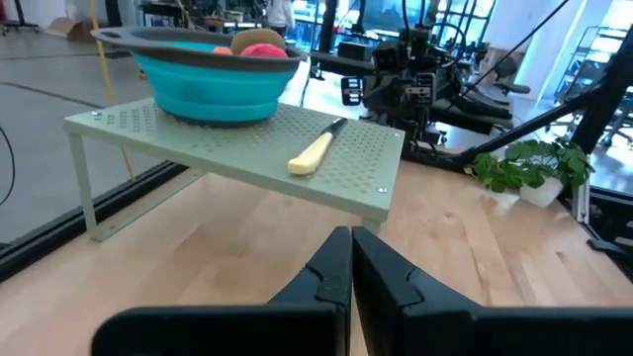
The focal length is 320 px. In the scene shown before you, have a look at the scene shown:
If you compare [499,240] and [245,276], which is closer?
[245,276]

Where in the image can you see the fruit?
[255,43]

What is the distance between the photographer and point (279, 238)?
44.0 cm

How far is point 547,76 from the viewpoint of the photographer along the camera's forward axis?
14.522 feet

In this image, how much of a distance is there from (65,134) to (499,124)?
120.47 inches

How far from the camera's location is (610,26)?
3902 millimetres

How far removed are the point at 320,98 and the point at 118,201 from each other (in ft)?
3.007

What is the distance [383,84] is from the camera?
568mm

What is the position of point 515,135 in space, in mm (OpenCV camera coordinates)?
(439, -102, 709)

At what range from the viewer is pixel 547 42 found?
4310 mm

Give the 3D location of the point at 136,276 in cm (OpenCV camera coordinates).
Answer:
(-19.7, 10.3, 34.5)

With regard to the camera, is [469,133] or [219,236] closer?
[219,236]

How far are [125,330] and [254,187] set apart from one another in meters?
0.523

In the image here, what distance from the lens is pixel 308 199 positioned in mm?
261

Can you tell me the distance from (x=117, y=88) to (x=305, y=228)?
14.277ft

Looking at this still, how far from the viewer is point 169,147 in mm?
286

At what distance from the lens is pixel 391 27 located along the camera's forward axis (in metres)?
1.181

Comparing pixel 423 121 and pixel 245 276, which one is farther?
pixel 423 121
